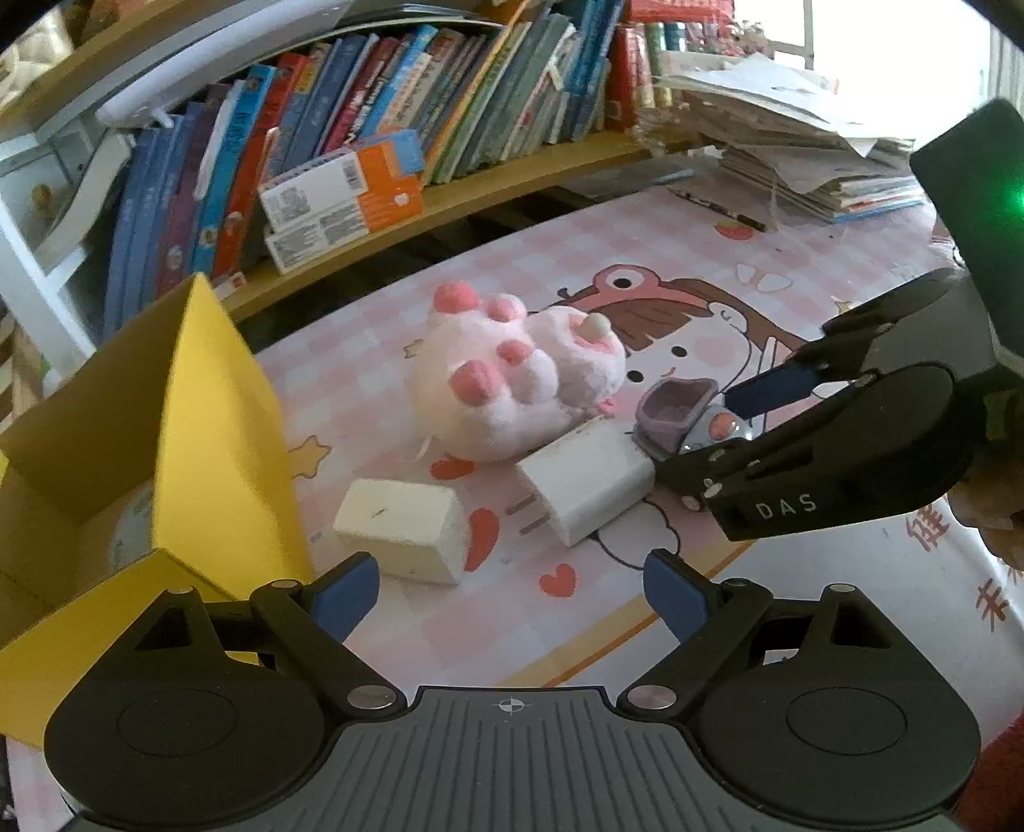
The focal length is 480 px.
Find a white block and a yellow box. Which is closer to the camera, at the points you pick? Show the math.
White block: pixel (404, 528), depth ≈ 19.0 cm
Yellow box: pixel (192, 410), depth ≈ 16.7 cm
Comparison: 16.7 < 19.0
Closer to the camera: yellow box
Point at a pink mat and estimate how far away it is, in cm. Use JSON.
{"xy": [617, 604], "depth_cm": 19.6}
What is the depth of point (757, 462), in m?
0.135
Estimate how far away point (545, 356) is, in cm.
21.3
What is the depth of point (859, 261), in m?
0.328
